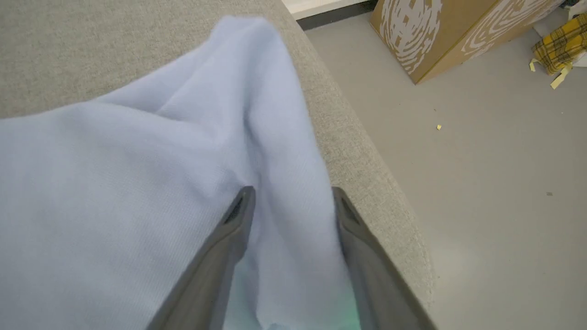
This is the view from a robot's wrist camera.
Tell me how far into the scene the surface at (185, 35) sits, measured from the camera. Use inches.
approximately 7.4 inches
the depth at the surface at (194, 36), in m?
approximately 0.189 meters
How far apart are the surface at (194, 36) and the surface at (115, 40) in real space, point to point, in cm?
approximately 6.2 centimeters
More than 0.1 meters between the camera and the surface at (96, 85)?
yes
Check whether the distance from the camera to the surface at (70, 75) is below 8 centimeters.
no
